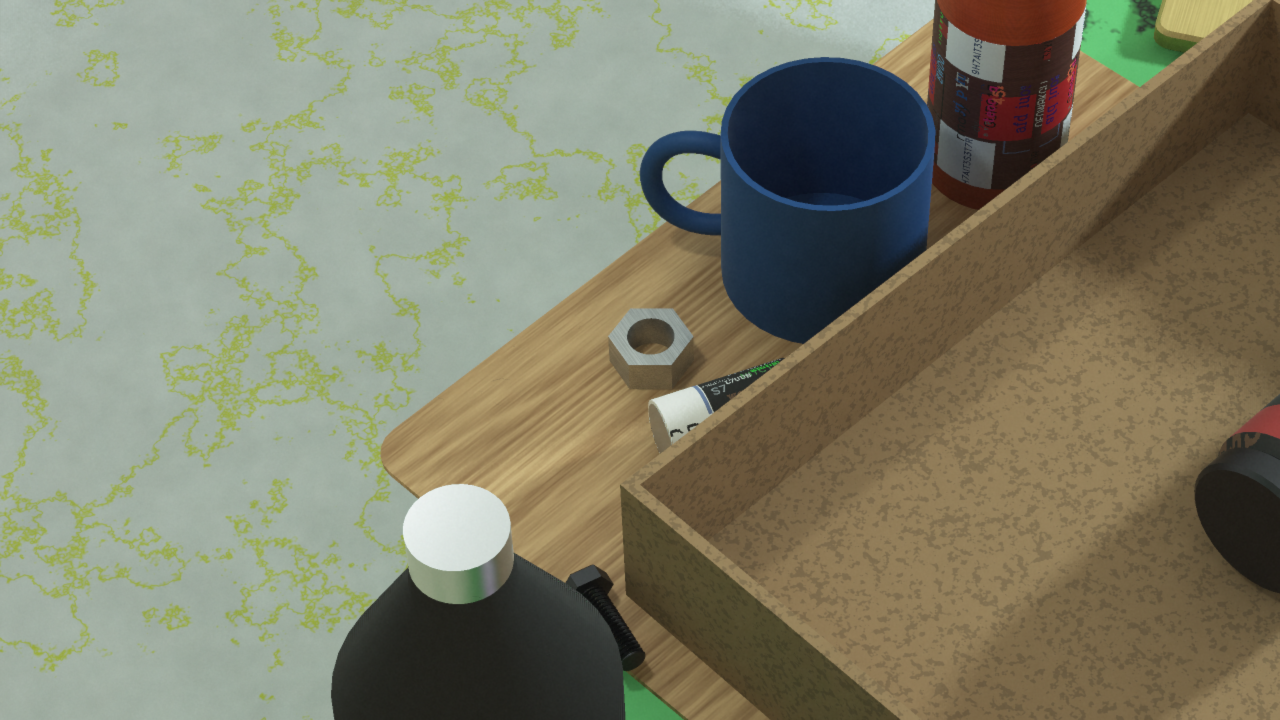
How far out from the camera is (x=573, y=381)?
1.191 meters

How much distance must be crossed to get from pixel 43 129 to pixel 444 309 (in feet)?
1.366

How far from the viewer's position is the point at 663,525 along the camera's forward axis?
1052mm

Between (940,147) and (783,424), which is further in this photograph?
(940,147)

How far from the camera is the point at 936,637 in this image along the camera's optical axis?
1098 millimetres

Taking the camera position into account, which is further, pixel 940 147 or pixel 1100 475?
pixel 940 147

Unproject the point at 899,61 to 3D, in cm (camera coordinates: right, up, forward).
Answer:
(12.5, 14.3, 131.3)

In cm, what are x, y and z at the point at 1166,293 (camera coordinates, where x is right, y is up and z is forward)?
(23.3, 2.9, 121.0)

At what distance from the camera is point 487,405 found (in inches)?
46.61

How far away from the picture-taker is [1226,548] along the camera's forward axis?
1.105m

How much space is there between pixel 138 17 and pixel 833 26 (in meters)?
0.622

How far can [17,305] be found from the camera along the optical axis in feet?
7.331

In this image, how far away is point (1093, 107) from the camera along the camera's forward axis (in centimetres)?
128.9

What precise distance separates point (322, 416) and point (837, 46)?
1.927 feet

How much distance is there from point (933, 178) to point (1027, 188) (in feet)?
0.346

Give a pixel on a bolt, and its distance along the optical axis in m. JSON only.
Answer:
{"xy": [599, 597], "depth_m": 1.101}

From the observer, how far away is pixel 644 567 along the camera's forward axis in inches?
42.85
